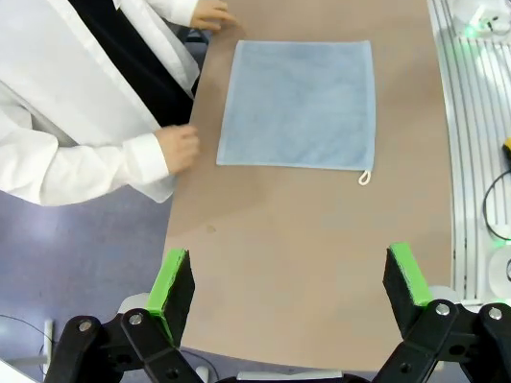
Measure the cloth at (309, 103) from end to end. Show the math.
Actual size ~ 35.0 cm
Edge pixels: (226, 100), (375, 106)
Size in the image = sqrt((375 - 226)**2 + (106 - 100)**2) = 149 px
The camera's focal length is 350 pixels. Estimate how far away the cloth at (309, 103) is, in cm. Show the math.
Depth = focal length * actual size / size in the image = 350 * 35.0 / 149 = 82.2 cm
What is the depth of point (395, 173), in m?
0.702
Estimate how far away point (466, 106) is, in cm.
88.3
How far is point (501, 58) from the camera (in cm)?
92.0
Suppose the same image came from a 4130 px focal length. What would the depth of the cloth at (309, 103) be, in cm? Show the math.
Depth = focal length * actual size / size in the image = 4130 * 35.0 / 149 = 970.1 cm
